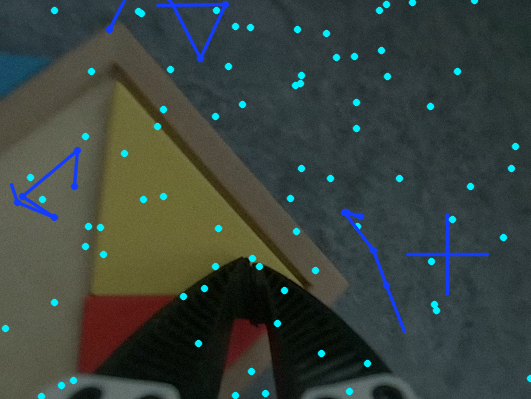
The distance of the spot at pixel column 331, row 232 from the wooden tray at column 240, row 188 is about 4.0cm.
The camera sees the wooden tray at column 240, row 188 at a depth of 12.6cm.
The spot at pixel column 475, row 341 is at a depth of 15.3cm.
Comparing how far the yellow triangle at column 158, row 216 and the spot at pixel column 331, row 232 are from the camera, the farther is the spot at pixel column 331, row 232.
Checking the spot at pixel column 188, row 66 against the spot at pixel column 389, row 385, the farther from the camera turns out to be the spot at pixel column 188, row 66.
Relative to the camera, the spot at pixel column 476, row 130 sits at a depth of 15.4cm.
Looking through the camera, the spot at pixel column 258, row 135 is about 13.6cm away.
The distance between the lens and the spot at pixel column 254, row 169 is 13.6cm.
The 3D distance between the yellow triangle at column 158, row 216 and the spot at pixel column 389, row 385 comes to 8.2cm.
